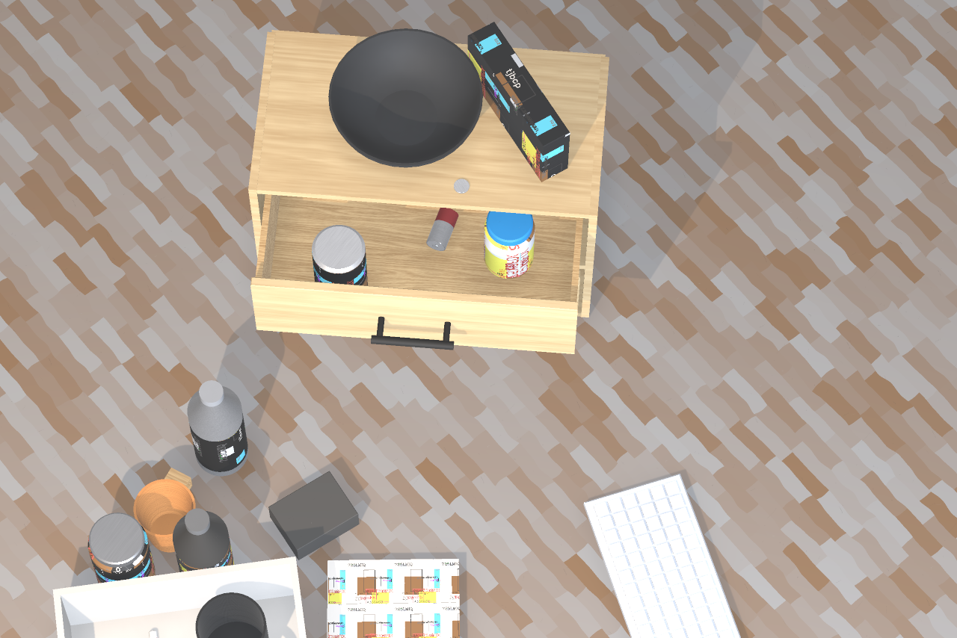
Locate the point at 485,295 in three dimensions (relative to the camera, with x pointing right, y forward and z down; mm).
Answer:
(9, 4070, -29)

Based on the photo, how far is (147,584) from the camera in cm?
410.9

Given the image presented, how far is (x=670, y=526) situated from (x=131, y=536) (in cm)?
68.4

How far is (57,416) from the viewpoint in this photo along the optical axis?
432.3cm

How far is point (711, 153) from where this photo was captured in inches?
176.40

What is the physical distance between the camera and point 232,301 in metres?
4.390

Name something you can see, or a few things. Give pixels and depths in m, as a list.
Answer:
- can [339,256]: 4.103 m
- bottle [217,429]: 4.156 m

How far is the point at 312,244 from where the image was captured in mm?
4113

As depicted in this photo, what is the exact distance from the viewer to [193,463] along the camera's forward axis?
4.297 m

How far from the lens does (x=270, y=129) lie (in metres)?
4.147

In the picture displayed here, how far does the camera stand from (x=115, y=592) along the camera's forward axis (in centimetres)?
411.7

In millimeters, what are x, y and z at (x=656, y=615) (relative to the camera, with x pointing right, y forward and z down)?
(224, 4198, 373)

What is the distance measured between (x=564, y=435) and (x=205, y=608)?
1.752 feet

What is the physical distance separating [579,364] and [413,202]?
1.253 feet

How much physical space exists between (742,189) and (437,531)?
2.076 ft
